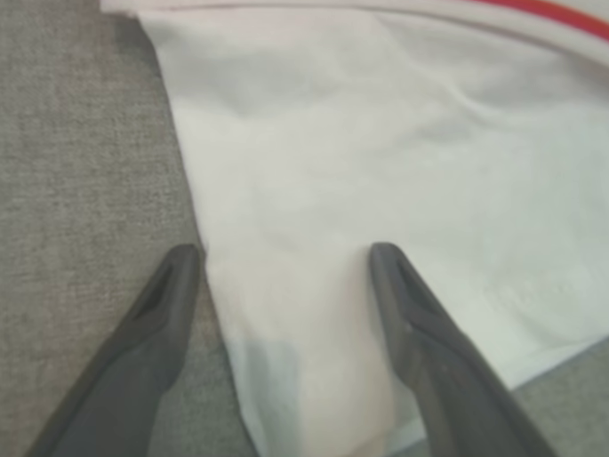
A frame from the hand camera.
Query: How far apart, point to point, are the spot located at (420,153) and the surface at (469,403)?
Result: 6.7 cm.
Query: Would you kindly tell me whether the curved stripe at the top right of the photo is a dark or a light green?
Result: Neither; the stripe is red.
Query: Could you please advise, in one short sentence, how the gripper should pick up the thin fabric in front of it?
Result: Pinch a fold or edge of the fabric gently and lift it slowly so that it doesn't slip or snag.
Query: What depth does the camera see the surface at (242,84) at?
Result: 10.6 cm.
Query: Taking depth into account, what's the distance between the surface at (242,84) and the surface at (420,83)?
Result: 4.6 cm.
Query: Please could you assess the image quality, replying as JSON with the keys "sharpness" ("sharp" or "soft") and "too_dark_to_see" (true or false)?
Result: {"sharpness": "soft", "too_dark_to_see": false}
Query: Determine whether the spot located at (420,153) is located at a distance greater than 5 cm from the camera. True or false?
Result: True.
